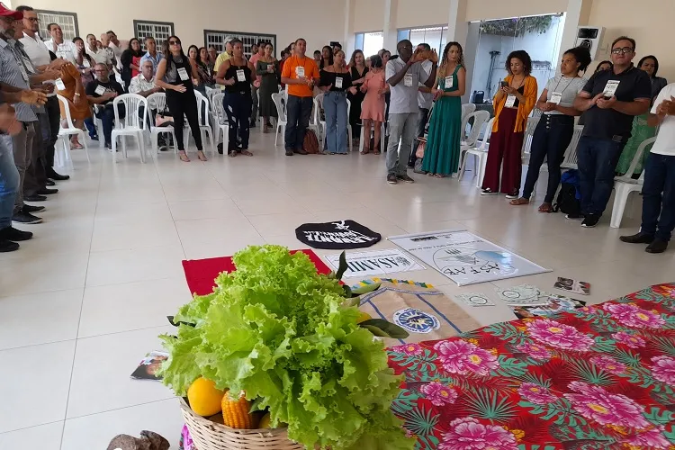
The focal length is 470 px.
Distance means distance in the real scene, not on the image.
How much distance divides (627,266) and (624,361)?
2.29 metres

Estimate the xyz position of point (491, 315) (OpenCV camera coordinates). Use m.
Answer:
(0.80, 0.47, 2.46)

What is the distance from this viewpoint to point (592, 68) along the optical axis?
18.8 feet

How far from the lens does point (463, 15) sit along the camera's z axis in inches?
309

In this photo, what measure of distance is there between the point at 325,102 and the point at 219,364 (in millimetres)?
6353

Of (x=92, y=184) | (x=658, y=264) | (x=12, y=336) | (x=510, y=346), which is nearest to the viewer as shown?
(x=510, y=346)

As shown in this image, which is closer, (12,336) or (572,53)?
(12,336)

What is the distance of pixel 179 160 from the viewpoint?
5.94 meters

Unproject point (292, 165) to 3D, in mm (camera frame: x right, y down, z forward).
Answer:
(-575, -758, 5996)

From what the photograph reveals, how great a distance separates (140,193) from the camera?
442 cm

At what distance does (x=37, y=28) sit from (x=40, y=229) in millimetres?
2399

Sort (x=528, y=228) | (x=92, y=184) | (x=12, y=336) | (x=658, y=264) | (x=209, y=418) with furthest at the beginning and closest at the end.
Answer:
(x=92, y=184), (x=528, y=228), (x=658, y=264), (x=12, y=336), (x=209, y=418)

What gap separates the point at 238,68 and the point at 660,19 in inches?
189

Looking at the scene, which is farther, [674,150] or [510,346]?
[674,150]

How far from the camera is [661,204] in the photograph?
3615 mm

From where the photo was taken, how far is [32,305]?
236 cm

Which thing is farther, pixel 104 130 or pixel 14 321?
pixel 104 130

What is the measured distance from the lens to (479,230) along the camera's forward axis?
3824mm

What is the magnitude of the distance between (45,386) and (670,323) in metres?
2.17

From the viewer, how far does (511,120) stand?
15.3ft

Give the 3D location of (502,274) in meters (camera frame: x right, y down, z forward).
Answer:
(1.04, 0.31, 2.98)

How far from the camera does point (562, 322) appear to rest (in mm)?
1446

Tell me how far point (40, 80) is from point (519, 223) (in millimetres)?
4048
